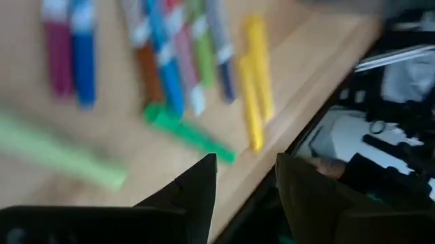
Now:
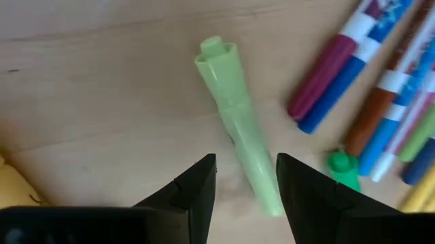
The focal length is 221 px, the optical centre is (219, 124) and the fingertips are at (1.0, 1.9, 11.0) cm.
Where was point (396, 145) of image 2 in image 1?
[193, 77]
